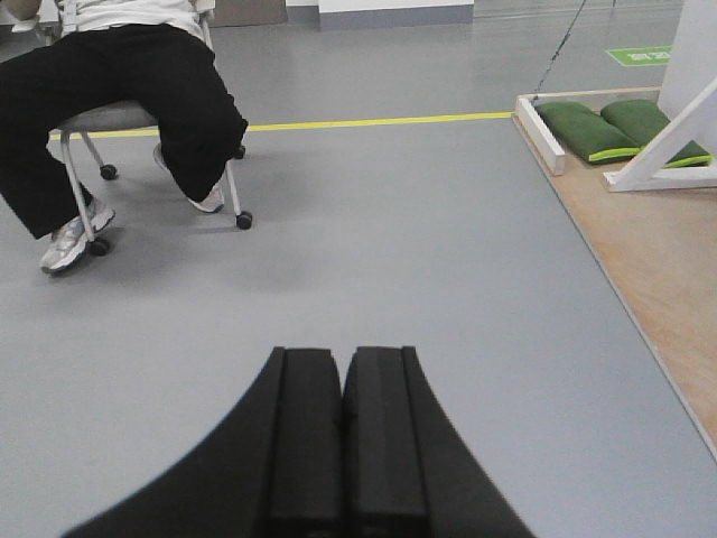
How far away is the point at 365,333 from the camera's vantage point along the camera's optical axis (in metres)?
1.383

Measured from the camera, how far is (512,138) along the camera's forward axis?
221.4 cm

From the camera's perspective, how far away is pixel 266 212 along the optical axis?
6.180 ft

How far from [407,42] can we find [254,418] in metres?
3.492

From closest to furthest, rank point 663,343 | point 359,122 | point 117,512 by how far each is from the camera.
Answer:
point 117,512, point 663,343, point 359,122

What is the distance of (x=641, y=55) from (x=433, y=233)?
77.89 inches

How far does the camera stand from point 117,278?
1.637 metres

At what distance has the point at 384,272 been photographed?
5.166 feet

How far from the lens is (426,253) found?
1.633m

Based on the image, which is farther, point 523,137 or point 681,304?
point 523,137

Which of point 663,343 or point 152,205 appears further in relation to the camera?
point 152,205

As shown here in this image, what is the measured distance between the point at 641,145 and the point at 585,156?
7.75 inches

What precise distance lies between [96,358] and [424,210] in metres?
1.055

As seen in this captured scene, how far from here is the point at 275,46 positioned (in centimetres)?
345.8

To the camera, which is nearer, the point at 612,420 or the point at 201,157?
the point at 612,420

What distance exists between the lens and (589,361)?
4.164 feet

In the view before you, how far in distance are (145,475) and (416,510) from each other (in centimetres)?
116.3

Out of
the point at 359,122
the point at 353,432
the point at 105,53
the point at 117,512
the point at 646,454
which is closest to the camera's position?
the point at 117,512

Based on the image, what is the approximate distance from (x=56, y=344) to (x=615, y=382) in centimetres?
133.3

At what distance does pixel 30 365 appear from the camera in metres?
1.371

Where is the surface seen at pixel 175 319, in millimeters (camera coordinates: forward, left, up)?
(1473, 445, -195)

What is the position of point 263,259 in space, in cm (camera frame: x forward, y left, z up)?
(166.4, 24.1, -4.1)

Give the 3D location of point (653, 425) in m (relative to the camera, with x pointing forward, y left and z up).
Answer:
(1.122, -0.616, -0.358)
